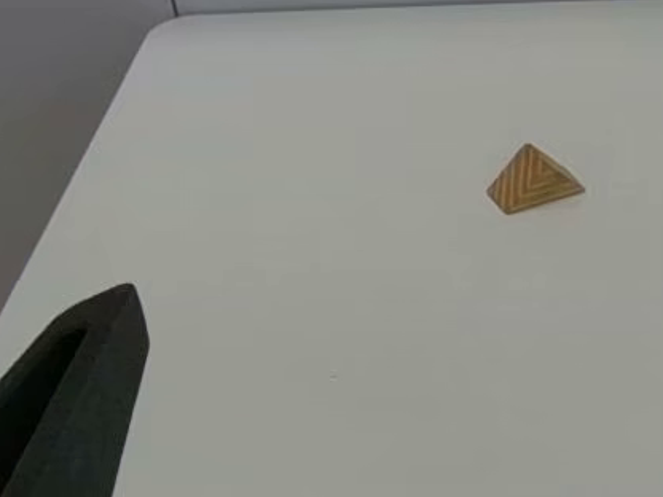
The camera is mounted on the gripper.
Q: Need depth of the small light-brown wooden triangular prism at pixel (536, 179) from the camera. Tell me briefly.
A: 0.552 m or so.
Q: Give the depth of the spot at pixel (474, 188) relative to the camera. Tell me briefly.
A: 0.555 m, roughly.
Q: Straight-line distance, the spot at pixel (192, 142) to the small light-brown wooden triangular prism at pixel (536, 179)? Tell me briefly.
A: Roughly 0.202 m in a straight line.
